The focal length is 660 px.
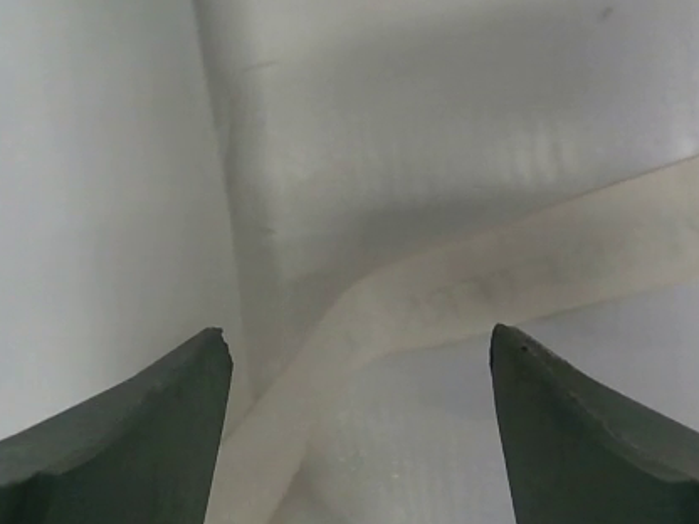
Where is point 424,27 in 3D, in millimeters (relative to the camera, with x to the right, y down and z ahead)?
(18, -55, 153)

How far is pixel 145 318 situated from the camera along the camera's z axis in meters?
0.195

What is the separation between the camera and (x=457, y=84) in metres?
0.153

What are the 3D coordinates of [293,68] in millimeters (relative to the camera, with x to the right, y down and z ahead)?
(-14, -49, 166)

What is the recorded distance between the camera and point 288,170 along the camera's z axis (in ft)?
0.562

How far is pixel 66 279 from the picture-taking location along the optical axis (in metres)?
0.203

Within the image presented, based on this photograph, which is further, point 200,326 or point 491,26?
point 200,326

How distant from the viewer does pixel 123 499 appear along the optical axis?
0.086 metres

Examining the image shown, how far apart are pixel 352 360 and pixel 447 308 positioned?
30 millimetres

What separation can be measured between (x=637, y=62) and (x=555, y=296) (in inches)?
2.15

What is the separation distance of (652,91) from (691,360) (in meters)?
0.060

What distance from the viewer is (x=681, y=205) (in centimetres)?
14.0

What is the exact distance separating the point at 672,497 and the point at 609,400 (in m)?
0.036

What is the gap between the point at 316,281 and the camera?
0.174 meters

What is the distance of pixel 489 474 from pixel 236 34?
0.130 m

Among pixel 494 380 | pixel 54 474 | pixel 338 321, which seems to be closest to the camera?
pixel 54 474

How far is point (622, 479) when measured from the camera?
0.074m

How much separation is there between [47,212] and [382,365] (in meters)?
0.113

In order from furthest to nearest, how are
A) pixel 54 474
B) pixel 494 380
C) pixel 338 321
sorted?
pixel 338 321 → pixel 494 380 → pixel 54 474

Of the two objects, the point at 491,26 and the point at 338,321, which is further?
the point at 338,321

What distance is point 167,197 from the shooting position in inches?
7.28

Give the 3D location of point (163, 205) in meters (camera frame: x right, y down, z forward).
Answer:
(-0.052, -0.016, 0.186)

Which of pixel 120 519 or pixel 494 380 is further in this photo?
pixel 494 380
